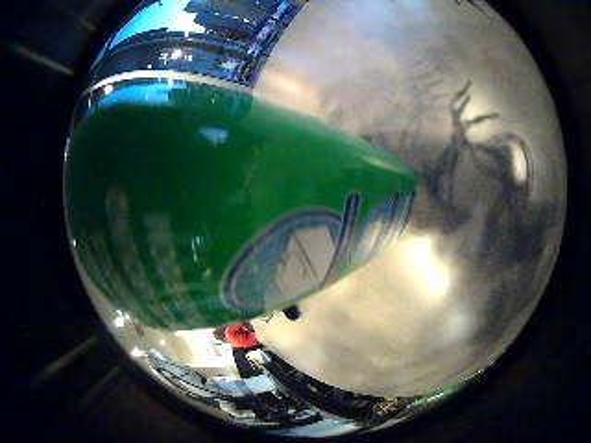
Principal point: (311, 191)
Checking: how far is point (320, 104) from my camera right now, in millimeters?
166 millimeters
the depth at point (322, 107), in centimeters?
16.2 centimeters
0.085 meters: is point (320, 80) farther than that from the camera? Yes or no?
Yes
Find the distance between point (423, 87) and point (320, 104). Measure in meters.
0.123 meters
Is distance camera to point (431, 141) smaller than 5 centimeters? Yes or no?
No
